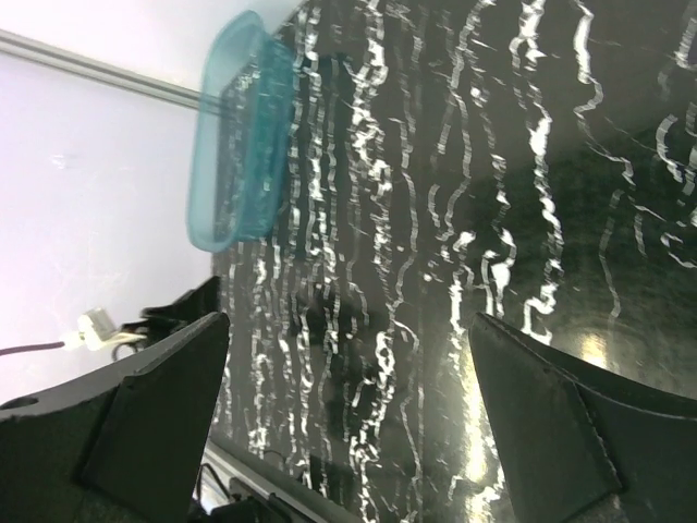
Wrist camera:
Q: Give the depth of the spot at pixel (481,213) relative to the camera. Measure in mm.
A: 364 mm.
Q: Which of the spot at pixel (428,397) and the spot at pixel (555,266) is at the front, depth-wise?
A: The spot at pixel (555,266).
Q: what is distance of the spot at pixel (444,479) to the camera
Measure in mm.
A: 373 mm.
